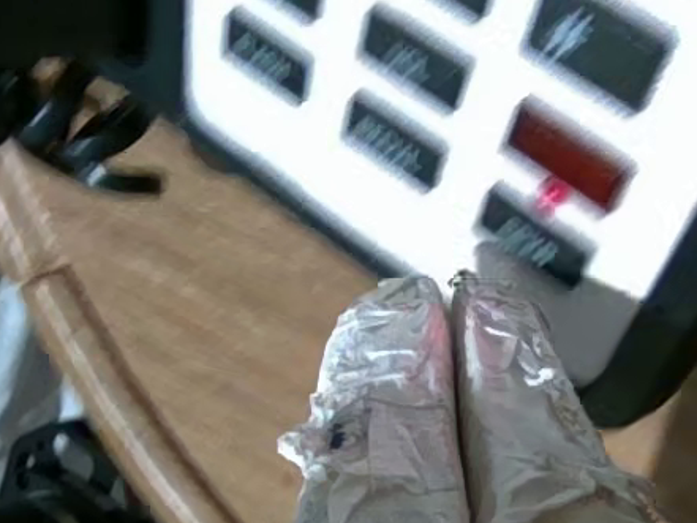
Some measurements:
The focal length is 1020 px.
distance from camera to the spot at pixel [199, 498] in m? 0.233 metres.
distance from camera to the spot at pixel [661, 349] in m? 0.116 metres.
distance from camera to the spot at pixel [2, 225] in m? 0.234 metres.
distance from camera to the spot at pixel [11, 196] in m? 0.232 metres.
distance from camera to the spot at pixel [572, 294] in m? 0.120 metres.
